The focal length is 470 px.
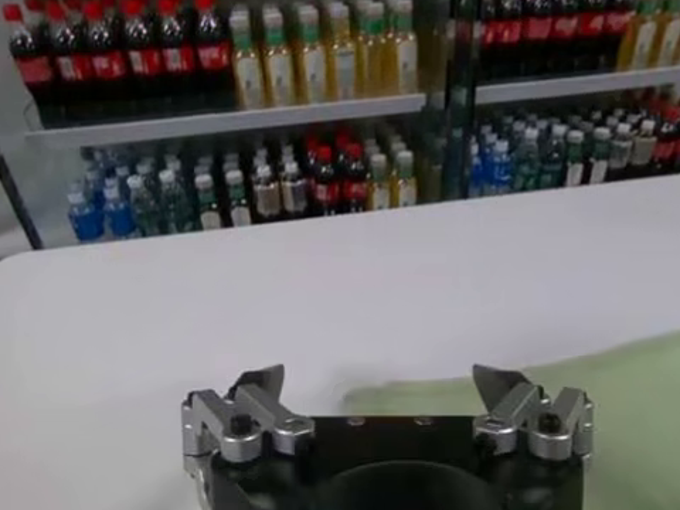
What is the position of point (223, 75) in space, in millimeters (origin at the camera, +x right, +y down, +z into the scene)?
(-255, -392, 1033)

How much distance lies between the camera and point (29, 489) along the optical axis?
22.7cm

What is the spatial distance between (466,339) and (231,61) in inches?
36.25

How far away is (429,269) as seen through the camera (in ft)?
1.188

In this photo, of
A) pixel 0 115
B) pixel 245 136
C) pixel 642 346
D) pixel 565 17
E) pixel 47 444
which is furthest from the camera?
pixel 245 136

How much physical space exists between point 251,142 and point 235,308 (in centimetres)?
104.9

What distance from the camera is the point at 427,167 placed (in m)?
1.189

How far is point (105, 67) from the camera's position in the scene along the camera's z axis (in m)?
0.973

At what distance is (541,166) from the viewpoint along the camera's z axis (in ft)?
4.120

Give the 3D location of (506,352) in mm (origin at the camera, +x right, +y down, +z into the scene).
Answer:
(103, 60, 285)

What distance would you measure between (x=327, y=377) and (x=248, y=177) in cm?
97.5

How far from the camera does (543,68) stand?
1.149 meters

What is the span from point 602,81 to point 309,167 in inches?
30.10

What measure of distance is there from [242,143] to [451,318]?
1111 millimetres

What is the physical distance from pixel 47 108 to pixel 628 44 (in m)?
1.374

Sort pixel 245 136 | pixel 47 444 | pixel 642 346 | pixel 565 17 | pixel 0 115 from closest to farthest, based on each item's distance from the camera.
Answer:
pixel 47 444, pixel 642 346, pixel 0 115, pixel 565 17, pixel 245 136

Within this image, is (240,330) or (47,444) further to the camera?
(240,330)

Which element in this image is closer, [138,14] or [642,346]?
[642,346]

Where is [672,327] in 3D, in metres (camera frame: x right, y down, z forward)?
(0.214, 0.047, 0.293)

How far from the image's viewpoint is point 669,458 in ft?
0.720

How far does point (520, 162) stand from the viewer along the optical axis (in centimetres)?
124.0

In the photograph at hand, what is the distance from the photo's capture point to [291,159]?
119.3cm

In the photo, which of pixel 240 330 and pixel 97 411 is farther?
pixel 240 330
